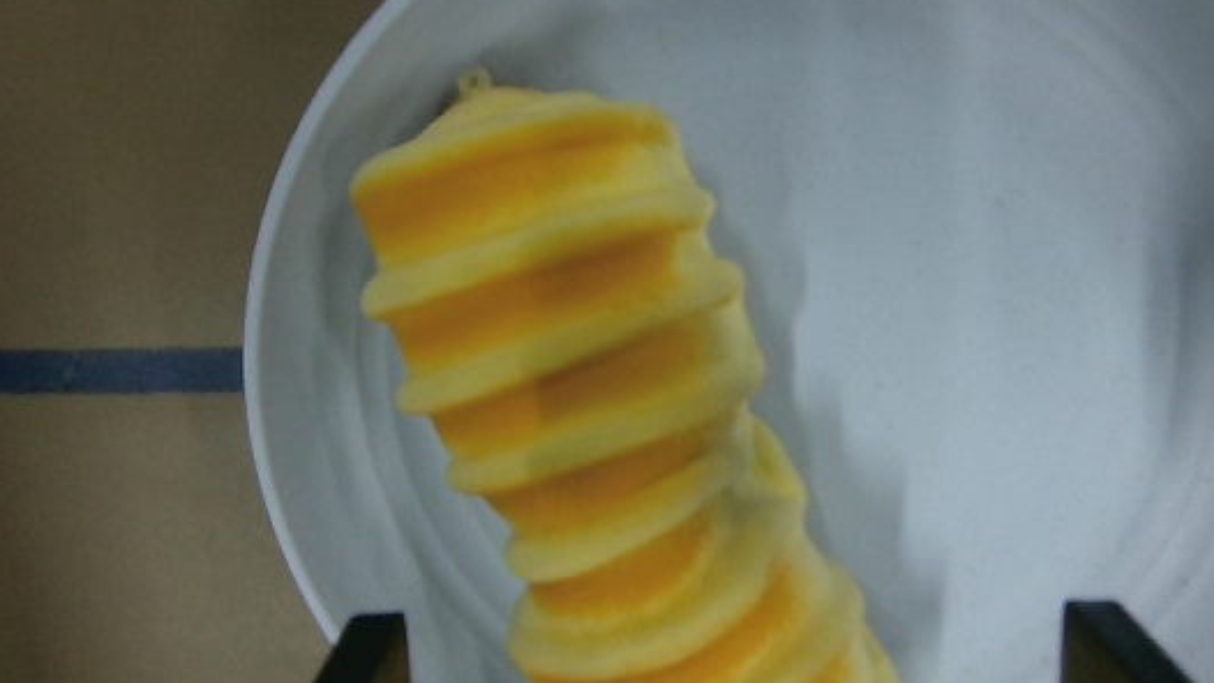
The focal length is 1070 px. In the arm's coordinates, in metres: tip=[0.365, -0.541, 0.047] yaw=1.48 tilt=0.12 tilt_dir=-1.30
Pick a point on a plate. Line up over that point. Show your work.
Plate: at (1046, 220)
Going straight down, the gripper lands at: (732, 582)
Offset right in the picture ≈ 0.057 m
Offset up in the picture ≈ 0.053 m
Picture right, in the arm's axes = (cos(yaw), sin(yaw)) = (cos(1.48), sin(1.48)) = (0.091, 0.996)
Picture up, in the arm's axes = (-sin(yaw), cos(yaw)) = (-0.996, 0.091)
Move = offset right · picture right + offset up · picture up = 0.057 · (0.091, 0.996) + 0.053 · (-0.996, 0.091) = (-0.048, 0.062) m
Target = tip + move = (0.365, -0.541) + (-0.048, 0.062) = (0.317, -0.479) m
Length of the move = √((-0.048)² + 0.062²) = 0.078 m
Lined up before the move (within 0.02 m)? 0.078 ≥ 0.02, so no
